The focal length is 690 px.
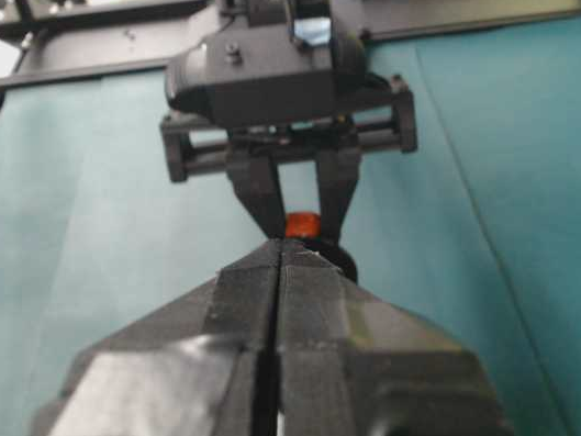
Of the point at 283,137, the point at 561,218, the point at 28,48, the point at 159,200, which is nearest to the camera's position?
the point at 283,137

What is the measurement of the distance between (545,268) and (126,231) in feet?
1.104

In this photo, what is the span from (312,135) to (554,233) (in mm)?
237

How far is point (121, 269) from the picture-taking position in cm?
54.5

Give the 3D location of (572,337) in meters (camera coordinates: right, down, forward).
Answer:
(0.185, 0.078, 0.440)

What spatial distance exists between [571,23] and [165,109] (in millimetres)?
480

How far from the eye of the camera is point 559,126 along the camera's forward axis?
635mm

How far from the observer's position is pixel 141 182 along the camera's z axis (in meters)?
0.639

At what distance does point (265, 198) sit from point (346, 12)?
50.6 centimetres

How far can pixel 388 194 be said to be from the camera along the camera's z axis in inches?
22.90

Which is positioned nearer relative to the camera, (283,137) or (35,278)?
(283,137)

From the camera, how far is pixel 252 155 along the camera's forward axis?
388mm

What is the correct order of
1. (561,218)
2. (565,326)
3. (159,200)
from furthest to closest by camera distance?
(159,200)
(561,218)
(565,326)

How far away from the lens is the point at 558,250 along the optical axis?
0.505 m

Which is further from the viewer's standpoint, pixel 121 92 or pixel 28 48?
pixel 28 48

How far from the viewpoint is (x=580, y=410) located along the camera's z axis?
0.395m

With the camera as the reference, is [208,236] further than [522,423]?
Yes

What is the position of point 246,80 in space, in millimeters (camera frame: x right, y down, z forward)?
(-20, -62, 315)

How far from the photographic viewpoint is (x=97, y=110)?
2.495ft

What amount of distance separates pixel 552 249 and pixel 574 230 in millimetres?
31

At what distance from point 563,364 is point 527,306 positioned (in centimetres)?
5.3

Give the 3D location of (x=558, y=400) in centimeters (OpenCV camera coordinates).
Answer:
(16.2, 11.0, 40.3)

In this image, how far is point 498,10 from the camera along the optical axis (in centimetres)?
84.7
